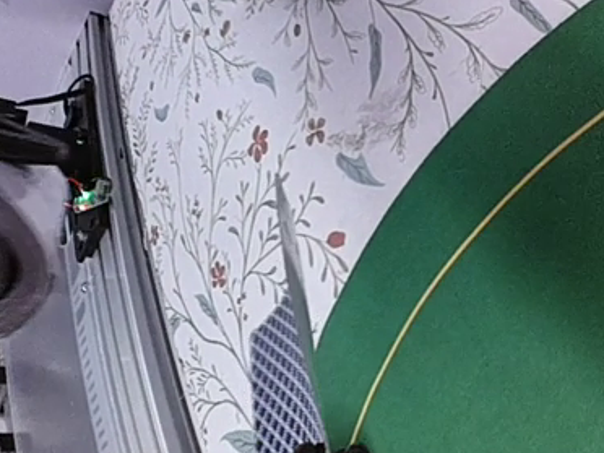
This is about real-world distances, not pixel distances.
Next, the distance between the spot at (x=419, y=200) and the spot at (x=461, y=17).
They're about 0.074 metres apart.
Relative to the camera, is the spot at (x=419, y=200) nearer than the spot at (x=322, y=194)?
Yep
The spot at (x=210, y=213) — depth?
Close to 0.324 metres.
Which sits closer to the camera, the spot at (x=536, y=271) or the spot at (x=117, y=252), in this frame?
The spot at (x=536, y=271) sits closer.
